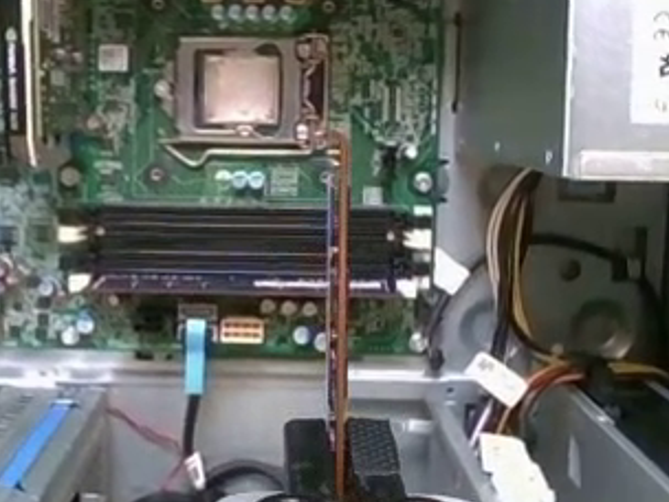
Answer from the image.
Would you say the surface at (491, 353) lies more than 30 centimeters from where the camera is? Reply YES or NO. YES.
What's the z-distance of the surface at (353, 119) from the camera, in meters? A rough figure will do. About 0.38 meters.
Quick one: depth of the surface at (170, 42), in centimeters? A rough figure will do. Somewhere near 37 centimeters.
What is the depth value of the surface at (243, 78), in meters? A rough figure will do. About 0.37 meters from the camera.
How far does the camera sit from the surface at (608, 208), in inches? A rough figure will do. The surface at (608, 208) sits about 16 inches away.
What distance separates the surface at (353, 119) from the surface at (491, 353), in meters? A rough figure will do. approx 0.12 meters
